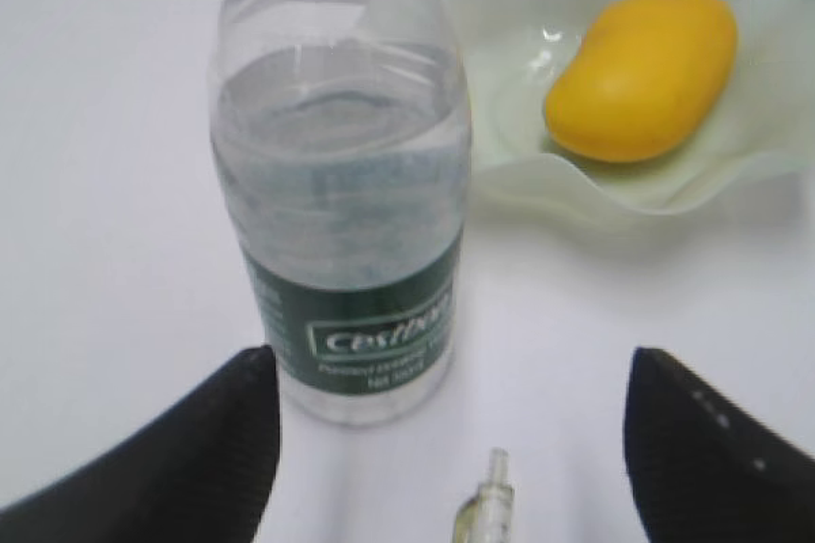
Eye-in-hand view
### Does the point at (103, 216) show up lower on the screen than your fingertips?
No

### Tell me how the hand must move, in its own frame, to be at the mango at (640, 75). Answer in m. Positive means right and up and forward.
0.078, 0.029, 0.167

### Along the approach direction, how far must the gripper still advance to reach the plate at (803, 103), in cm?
17.4

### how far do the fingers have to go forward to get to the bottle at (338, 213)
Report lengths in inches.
1.0

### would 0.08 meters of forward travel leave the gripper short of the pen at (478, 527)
No

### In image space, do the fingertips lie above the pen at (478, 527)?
Yes

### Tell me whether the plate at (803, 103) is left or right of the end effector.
right

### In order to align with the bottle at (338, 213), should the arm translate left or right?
left

